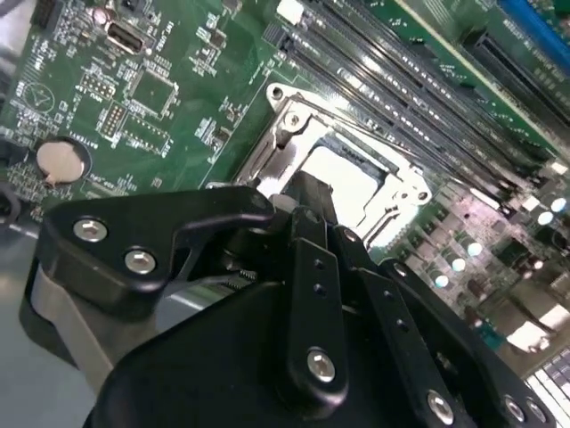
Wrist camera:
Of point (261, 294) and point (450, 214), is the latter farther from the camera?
yes

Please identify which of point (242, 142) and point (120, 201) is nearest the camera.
point (120, 201)

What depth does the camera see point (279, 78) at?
around 0.158 metres

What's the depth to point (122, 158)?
around 0.168 metres

